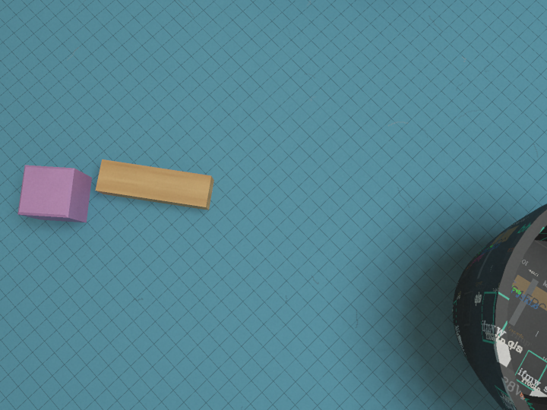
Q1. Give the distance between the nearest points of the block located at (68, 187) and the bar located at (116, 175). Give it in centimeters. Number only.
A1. 0.7

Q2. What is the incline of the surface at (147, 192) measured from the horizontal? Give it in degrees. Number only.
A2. 0

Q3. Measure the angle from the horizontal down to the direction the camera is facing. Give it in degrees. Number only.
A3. 82

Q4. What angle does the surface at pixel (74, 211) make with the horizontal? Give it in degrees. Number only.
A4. 90

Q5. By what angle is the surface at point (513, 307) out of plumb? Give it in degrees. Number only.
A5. 90

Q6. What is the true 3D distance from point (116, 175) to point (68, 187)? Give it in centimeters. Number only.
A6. 2.7

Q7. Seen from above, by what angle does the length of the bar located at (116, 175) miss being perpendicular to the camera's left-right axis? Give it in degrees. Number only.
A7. 83

